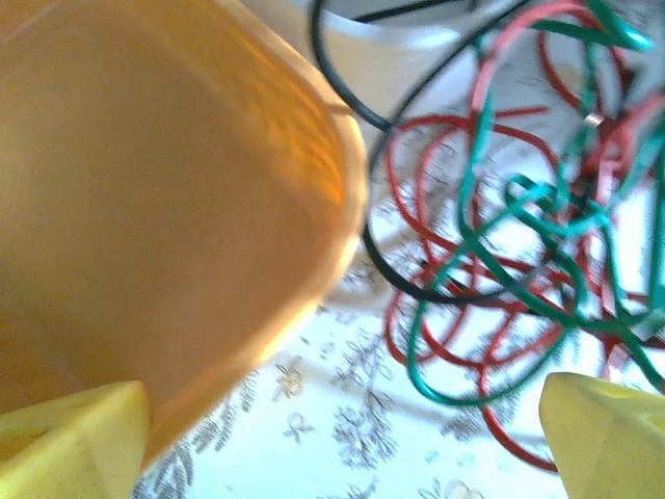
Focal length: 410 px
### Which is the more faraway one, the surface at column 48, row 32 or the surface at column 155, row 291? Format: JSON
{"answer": "surface at column 48, row 32"}

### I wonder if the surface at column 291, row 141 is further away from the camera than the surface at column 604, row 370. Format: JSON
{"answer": true}

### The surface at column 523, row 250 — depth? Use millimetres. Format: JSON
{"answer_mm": 162}

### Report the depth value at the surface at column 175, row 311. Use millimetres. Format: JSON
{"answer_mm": 171}

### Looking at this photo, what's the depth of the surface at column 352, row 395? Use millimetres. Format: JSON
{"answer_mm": 156}

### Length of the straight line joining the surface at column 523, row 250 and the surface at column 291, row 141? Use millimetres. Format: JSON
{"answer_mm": 106}

